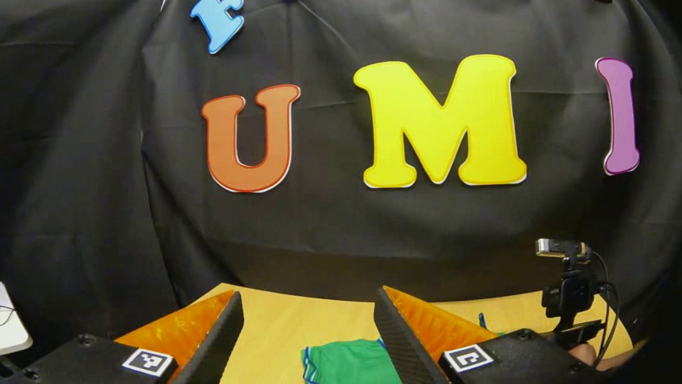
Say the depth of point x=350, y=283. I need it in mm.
approximately 583 mm
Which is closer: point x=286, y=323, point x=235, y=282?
point x=286, y=323
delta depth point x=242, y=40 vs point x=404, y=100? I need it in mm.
approximately 87 mm
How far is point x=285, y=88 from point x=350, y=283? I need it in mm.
approximately 550 mm
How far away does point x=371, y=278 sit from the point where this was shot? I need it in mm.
approximately 567 mm
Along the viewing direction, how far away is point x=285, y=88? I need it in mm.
approximately 536 mm
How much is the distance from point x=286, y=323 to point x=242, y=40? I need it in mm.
approximately 845 mm
